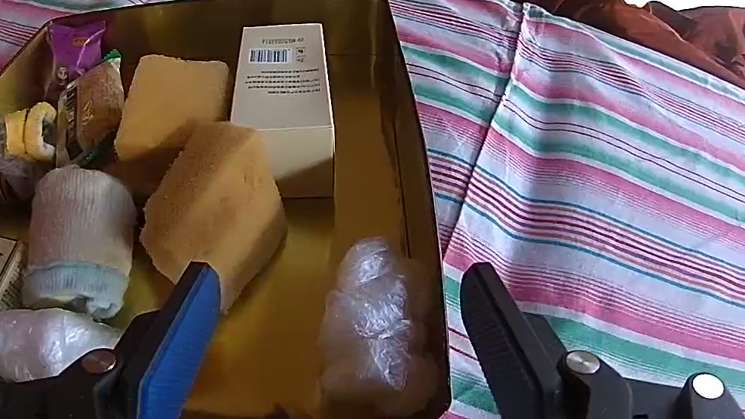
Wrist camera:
Would a finger opening of 24 millimetres be too small for the white carton seen at (283, 102)? Answer in JSON.
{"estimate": true}

For reaching the white carton seen at (283, 102), does the gold tin box seen at (425, 192) go up or down in the picture? Answer in JSON.
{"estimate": "up"}

From the camera's view, to reach the white carton seen at (283, 102), which way must the gold tin box seen at (425, 192) travel horizontally? Answer in JSON.
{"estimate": "left"}

